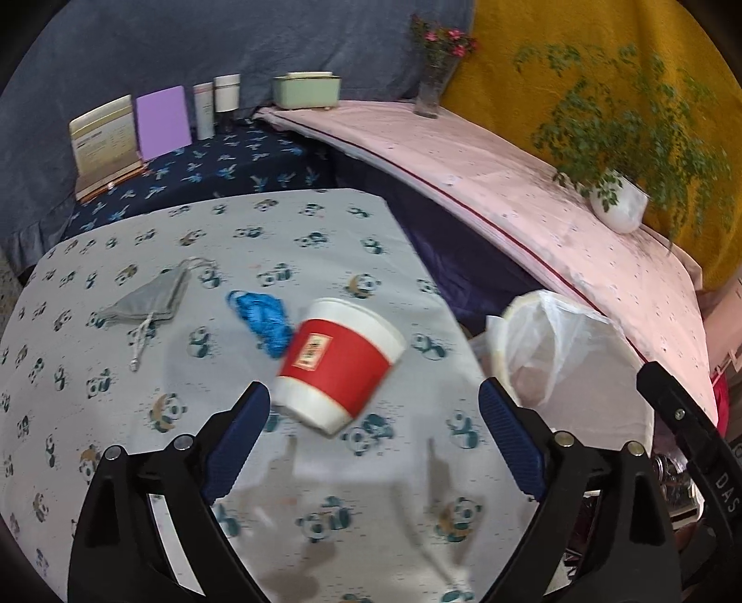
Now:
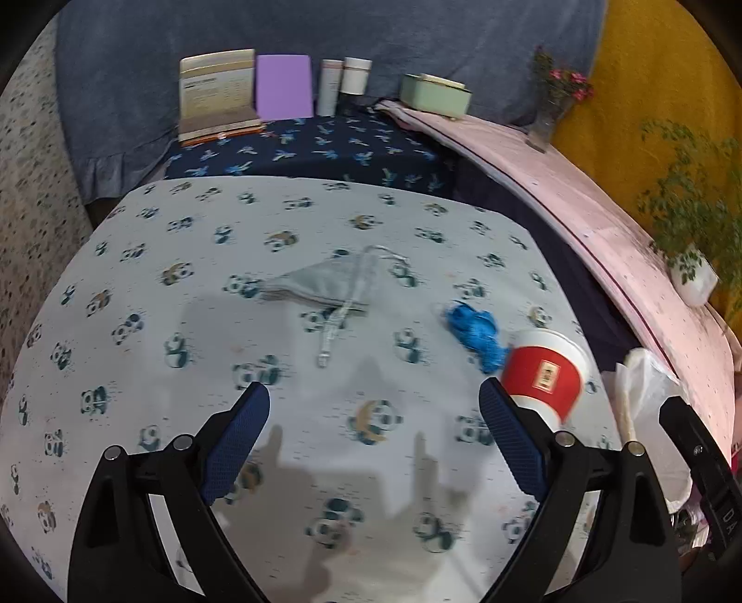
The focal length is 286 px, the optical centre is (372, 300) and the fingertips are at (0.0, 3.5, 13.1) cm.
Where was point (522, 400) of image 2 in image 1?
[281, 380]
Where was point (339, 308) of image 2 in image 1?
[145, 321]
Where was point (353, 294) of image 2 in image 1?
[153, 307]
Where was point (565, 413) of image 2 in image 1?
[359, 391]
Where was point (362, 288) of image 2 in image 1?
[160, 300]
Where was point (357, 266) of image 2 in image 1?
[164, 281]
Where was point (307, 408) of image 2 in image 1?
[124, 406]
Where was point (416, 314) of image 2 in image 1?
[213, 311]
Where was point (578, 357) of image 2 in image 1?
[368, 321]
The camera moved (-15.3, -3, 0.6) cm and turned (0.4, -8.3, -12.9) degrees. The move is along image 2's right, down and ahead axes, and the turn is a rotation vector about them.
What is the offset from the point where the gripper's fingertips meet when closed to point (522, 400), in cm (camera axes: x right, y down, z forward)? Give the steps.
Match in image 1: (281, 380)
Lens distortion: too large to triangulate
Depth ~ 17.8 cm
Right of the camera ~ 10.9 cm
Down from the camera ~ 7.2 cm
Offset = (right, down, depth) - fingertips = (10.9, 7.2, 17.8) - (0.0, 3.5, 13.1) = (10.9, 3.7, 4.7) cm
Between the fingers? no
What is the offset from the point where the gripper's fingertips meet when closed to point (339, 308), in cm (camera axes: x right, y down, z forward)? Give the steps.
Match in image 1: (145, 321)
Lens distortion: too large to triangulate
Depth ~ 22.3 cm
Right of the camera = (x - centre x) * depth / focal length = (339 - 372) * 22.3 / 286 = -2.6 cm
Down from the camera = (y - centre y) * depth / focal length = (308 - 300) * 22.3 / 286 = 0.6 cm
Offset = (right, down, depth) - fingertips = (-2.6, 0.6, 22.3) - (0.0, 3.5, 13.1) = (-2.6, -2.9, 9.2) cm
Between the fingers? no
